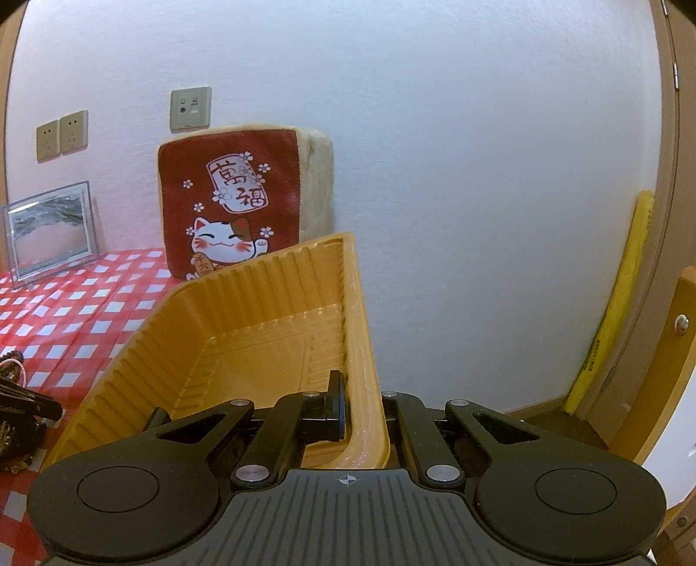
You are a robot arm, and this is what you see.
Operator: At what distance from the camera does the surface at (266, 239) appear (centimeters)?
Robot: 41.4 cm
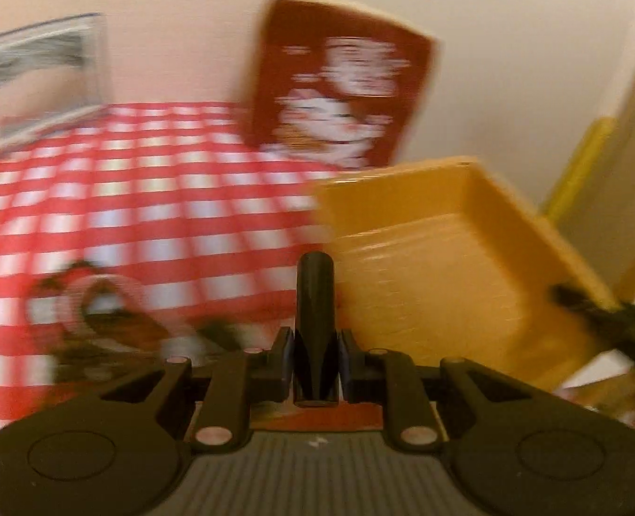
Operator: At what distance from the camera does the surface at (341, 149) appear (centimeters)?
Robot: 48.7 cm
